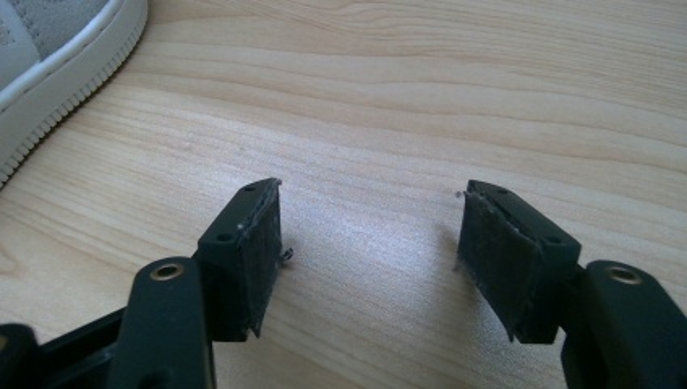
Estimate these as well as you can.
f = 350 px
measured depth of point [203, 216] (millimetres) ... 112
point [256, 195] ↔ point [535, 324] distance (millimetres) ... 65
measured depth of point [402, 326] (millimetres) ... 96
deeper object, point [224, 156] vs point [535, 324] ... point [224, 156]
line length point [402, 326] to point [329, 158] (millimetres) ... 60
